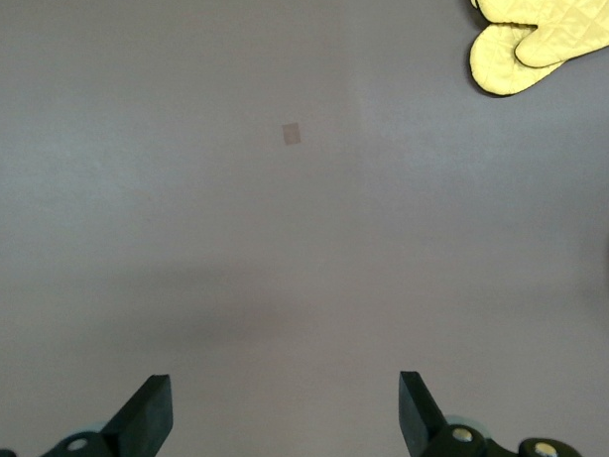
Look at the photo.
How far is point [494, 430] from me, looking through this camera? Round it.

0.59 m.

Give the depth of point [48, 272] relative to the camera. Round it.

0.60 m.

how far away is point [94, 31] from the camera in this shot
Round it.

0.56 m.

